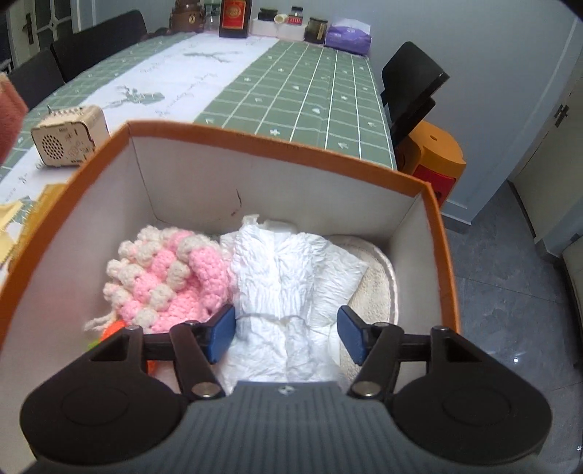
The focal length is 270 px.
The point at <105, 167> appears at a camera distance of one hundred forty-one millimetres.
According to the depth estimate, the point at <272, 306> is one hundred thirty-five millimetres from the camera.
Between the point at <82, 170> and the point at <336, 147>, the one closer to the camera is the point at <82, 170>.
